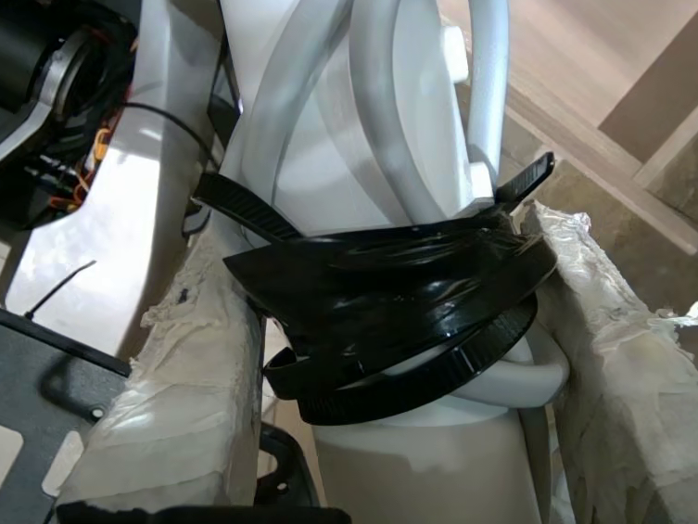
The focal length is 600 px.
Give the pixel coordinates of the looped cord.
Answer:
[375,80]

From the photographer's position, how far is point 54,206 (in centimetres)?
74.8

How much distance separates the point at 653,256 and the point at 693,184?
0.093 metres

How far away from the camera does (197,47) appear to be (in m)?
0.636

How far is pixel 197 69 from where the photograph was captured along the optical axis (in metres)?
0.648

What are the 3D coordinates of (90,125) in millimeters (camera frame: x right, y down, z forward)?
(-312, -164, 723)

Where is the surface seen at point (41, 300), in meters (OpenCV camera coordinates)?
(-0.393, 0.049, 0.767)

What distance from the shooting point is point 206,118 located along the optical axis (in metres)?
0.679

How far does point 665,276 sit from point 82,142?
691 millimetres

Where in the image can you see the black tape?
(393,283)

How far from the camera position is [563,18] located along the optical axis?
0.607 meters

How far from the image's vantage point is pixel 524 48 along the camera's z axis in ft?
2.024

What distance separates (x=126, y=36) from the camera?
0.639 meters

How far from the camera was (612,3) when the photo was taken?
23.74 inches

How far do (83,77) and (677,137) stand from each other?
0.632 m

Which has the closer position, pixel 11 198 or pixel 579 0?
pixel 579 0

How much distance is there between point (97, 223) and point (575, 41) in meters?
0.588
